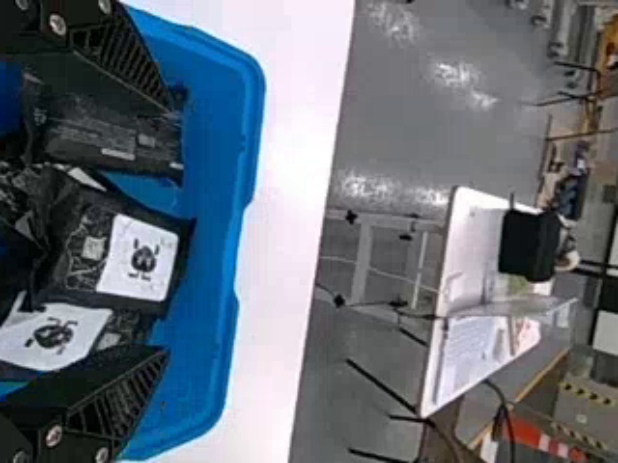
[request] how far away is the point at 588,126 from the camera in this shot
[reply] About 185.3 in
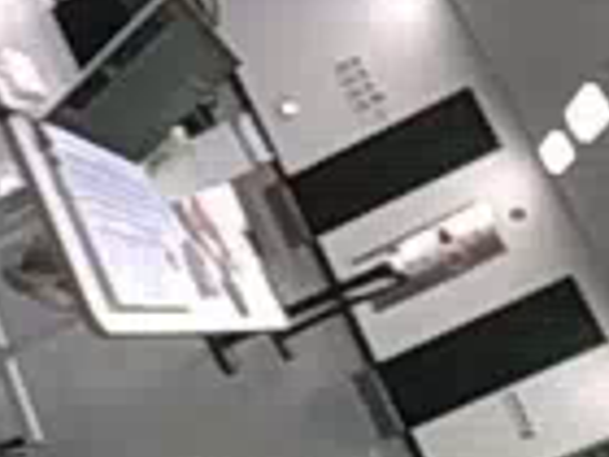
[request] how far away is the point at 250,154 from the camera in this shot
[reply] About 60.7 in
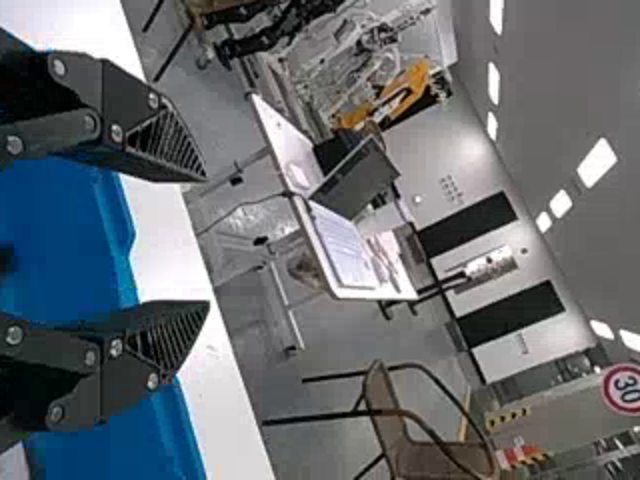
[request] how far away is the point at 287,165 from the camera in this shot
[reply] About 44.1 in
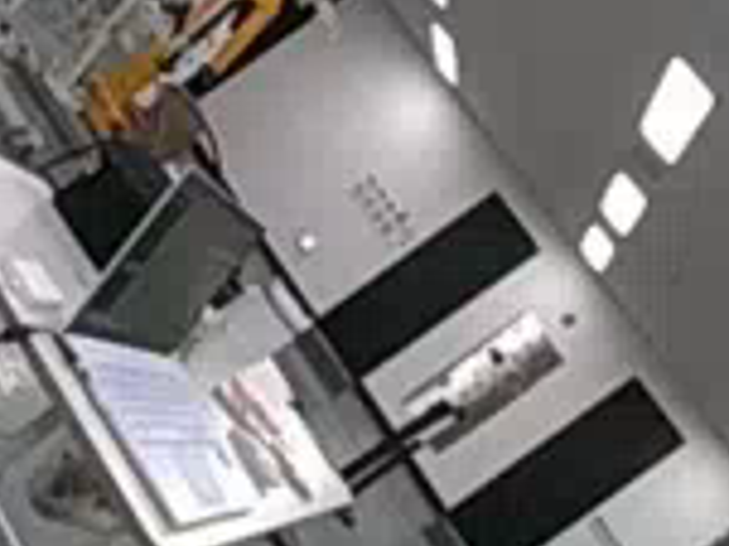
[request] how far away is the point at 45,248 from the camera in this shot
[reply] About 52.5 in
